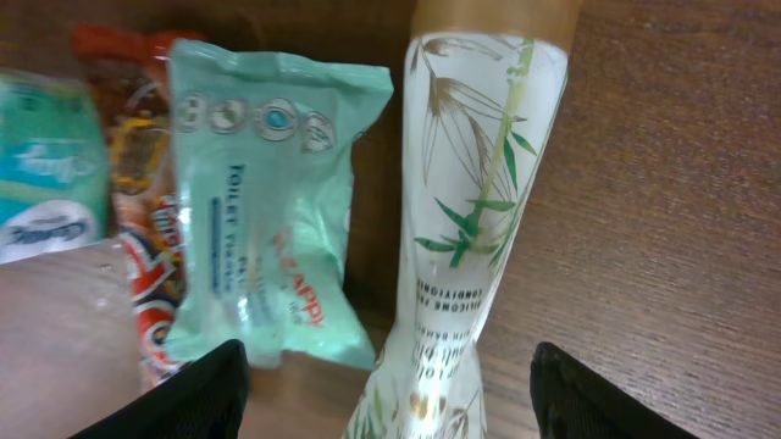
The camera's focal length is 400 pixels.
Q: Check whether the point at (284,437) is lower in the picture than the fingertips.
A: yes
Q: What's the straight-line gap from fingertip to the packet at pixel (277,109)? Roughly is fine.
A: 8 cm
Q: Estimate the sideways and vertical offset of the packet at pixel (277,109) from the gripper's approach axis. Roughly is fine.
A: 4 cm to the left and 5 cm up
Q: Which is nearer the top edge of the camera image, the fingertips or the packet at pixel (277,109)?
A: the packet at pixel (277,109)
